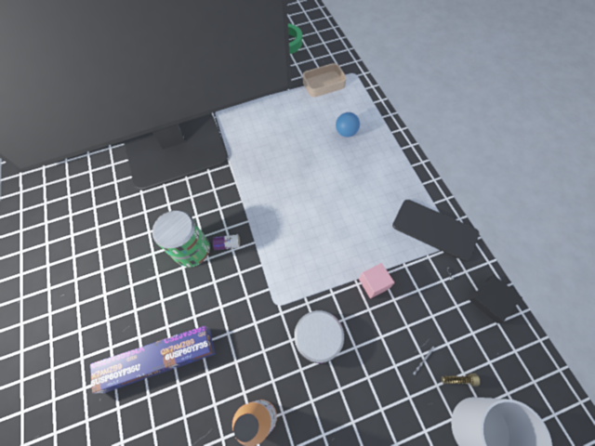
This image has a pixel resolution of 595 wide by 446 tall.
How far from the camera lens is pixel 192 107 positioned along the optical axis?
708 millimetres

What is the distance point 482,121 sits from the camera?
1.739 m

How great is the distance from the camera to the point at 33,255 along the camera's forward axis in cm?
69.2

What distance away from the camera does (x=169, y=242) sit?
57.6cm

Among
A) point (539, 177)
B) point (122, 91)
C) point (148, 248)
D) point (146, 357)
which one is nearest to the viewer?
point (146, 357)

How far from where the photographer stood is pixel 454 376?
562 millimetres

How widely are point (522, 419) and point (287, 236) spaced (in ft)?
1.572

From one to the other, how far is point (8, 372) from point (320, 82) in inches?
35.32

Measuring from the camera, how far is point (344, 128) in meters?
0.760

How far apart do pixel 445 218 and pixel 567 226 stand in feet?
3.841

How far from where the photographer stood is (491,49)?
1972mm

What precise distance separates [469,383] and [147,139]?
0.830 meters

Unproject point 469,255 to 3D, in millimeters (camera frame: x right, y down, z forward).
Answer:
(336, 62, 656)

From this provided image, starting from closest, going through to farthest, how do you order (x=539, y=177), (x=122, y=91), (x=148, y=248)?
(x=122, y=91)
(x=148, y=248)
(x=539, y=177)

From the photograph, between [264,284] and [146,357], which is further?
[264,284]

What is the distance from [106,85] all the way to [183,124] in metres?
0.230

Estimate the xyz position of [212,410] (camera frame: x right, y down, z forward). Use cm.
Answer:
(-14.2, 31.2, 56.1)

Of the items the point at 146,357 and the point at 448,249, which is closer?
the point at 146,357

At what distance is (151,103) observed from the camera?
2.176 feet

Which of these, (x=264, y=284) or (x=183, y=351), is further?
(x=264, y=284)

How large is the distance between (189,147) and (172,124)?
0.072 m

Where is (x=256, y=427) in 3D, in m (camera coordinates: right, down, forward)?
(-0.051, 0.251, 0.413)

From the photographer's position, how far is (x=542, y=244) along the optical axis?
1436 millimetres
